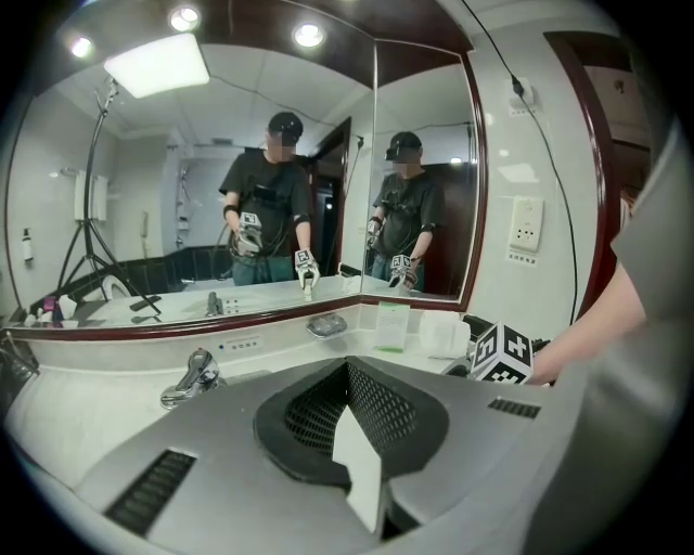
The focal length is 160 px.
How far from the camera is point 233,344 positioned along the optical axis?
347 mm

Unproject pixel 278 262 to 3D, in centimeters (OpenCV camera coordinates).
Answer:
(-42.2, -8.0, 99.3)

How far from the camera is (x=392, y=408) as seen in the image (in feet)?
0.211

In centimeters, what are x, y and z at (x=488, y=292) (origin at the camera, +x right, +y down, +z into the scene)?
(46.9, 5.5, 43.0)

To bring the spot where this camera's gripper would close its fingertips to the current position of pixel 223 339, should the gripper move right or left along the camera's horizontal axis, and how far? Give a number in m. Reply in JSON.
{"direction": "left", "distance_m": 0.302}

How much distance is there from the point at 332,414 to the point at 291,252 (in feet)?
3.391

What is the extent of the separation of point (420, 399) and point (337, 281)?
38.90 inches

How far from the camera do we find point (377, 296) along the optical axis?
52.7 cm

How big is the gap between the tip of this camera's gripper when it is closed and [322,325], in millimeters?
341

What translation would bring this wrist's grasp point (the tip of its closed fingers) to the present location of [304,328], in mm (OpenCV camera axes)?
(-124, 100, 337)

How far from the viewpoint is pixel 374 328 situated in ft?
1.796

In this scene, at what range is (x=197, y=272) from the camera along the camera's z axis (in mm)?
1824

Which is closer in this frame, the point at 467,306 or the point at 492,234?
the point at 492,234

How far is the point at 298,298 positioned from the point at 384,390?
759 mm

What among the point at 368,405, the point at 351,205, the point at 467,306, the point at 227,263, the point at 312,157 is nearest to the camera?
the point at 368,405

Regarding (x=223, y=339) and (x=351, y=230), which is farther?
(x=351, y=230)

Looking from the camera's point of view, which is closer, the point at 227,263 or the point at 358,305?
the point at 358,305

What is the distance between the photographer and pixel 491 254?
41.4cm

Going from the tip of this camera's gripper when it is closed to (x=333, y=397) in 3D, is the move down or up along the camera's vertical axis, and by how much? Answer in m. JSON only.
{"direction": "down", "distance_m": 0.021}

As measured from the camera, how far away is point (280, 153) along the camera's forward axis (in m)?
0.737

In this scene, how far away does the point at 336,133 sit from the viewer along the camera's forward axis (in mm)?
1078

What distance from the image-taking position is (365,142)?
786mm

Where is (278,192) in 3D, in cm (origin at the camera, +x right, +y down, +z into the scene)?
(-38.3, -47.9, 84.5)

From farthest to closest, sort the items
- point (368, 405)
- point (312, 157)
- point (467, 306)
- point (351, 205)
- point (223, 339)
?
point (312, 157) → point (351, 205) → point (467, 306) → point (223, 339) → point (368, 405)

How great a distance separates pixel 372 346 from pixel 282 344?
262 millimetres

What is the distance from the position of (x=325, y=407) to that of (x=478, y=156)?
0.719 m

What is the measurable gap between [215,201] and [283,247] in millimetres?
1709
